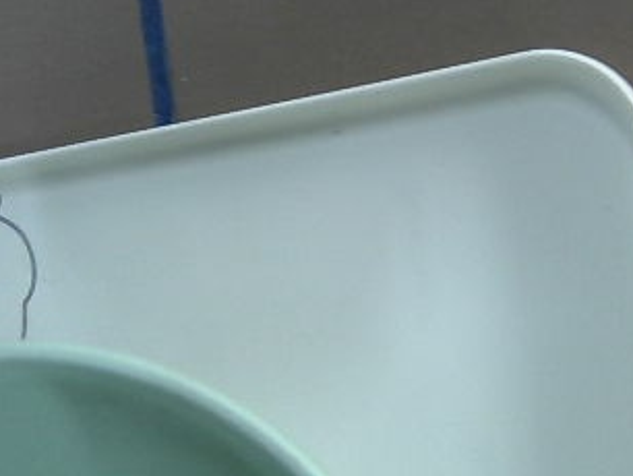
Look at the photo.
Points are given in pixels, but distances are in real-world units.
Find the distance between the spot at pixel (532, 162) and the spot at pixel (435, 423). approx. 3.7 in
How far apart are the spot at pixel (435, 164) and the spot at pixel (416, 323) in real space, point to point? approx. 2.2 in
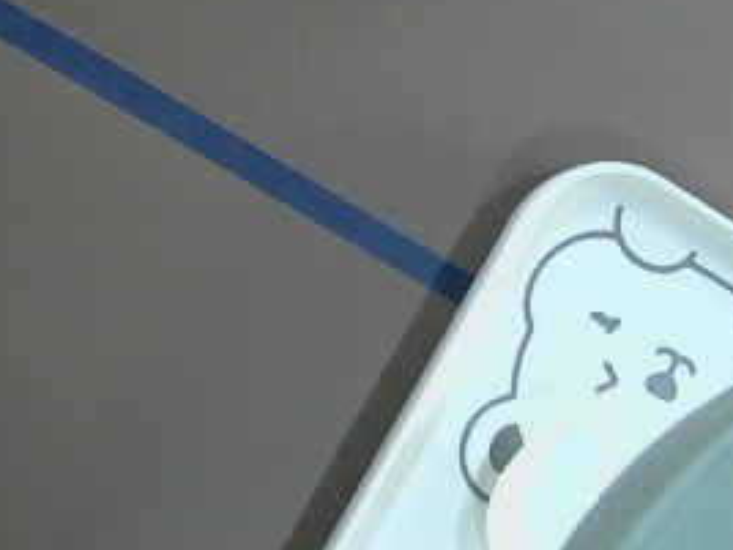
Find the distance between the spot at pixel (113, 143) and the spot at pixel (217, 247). approx. 1.6 in
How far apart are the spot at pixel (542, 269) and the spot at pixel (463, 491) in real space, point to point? approx. 2.8 in
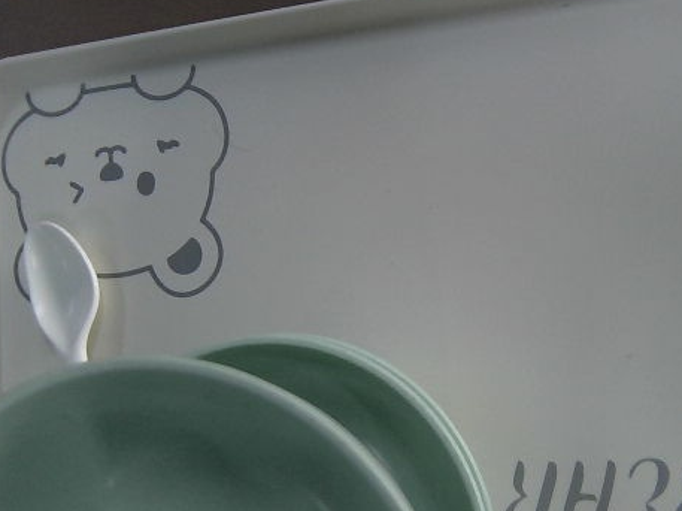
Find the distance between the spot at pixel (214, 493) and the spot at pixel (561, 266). approx. 5.7 in
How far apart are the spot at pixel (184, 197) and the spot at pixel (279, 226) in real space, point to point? approx. 1.8 in
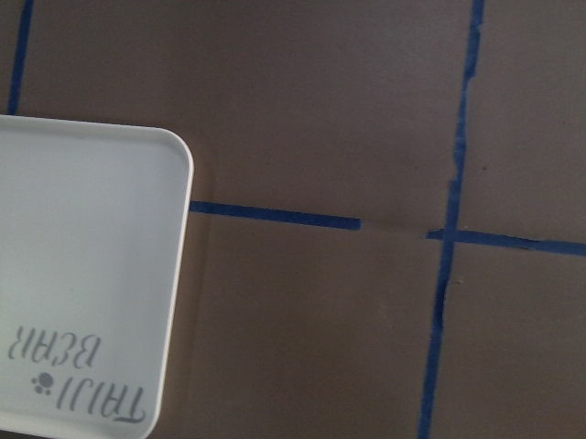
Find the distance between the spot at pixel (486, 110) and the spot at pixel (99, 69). approx. 13.4 in
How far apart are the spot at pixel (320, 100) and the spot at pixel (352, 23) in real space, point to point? approx. 2.9 in
